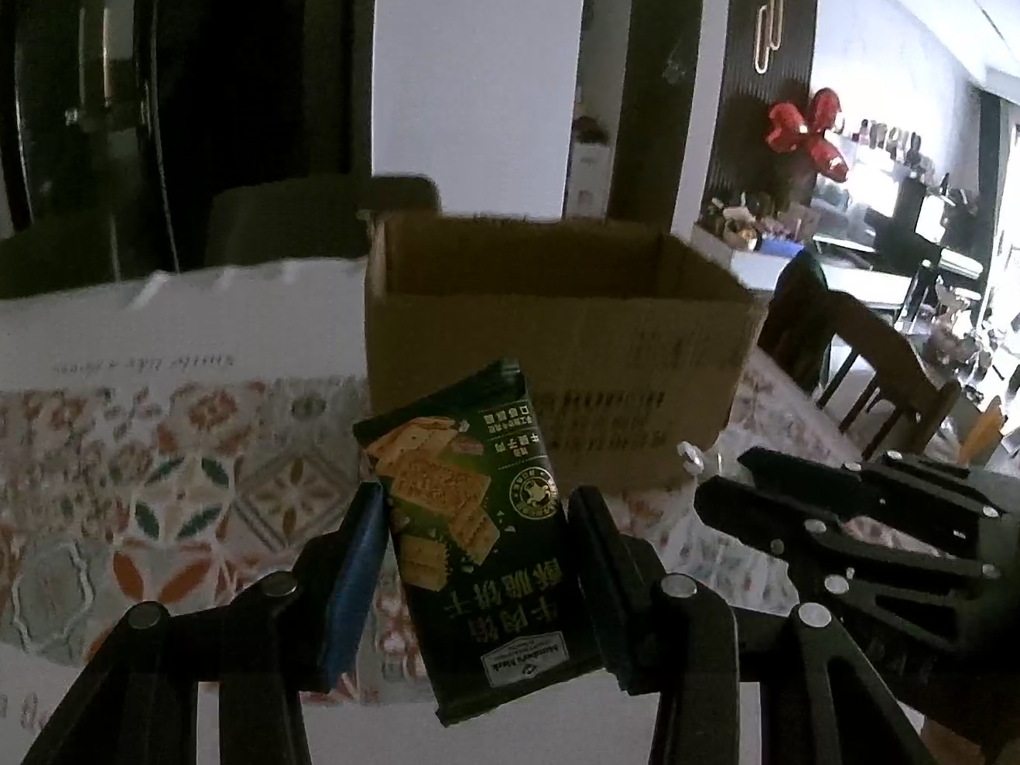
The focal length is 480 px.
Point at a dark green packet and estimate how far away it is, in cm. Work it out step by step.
Pixel: (477, 521)
Opposite edges: (399, 564), (563, 516)
Apparent size = √((563 - 399)² + (564 - 516)²) = 171 px
Physical size ≈ 4.3 cm
Depth = focal length · physical size / apparent size = 480 · 4.3 / 171 = 12.1 cm
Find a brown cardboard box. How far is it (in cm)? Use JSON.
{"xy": [631, 336], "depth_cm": 24.0}
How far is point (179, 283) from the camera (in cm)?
58.1
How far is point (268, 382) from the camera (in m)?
0.407
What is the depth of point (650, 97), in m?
2.655
